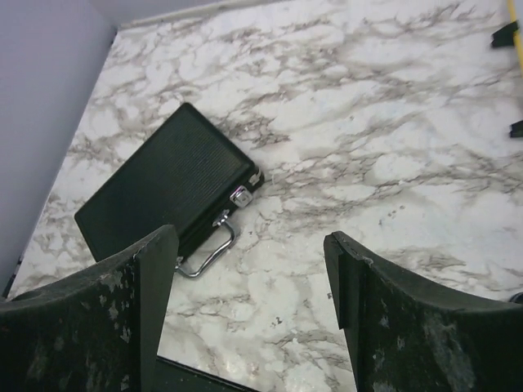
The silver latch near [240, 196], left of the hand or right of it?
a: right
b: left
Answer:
b: left
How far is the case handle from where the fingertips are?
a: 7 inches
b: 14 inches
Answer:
b: 14 inches
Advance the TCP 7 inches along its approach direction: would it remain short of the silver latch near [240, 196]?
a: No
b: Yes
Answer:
b: Yes
